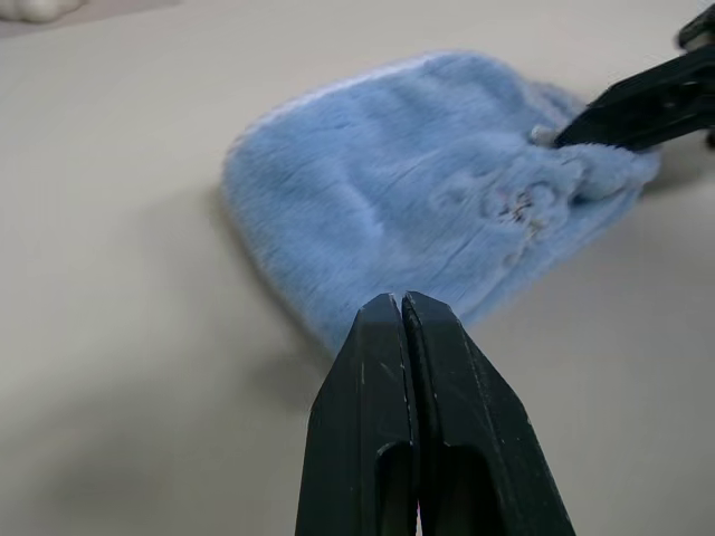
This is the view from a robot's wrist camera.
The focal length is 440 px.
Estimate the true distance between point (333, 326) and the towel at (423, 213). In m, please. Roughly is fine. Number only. 0.05
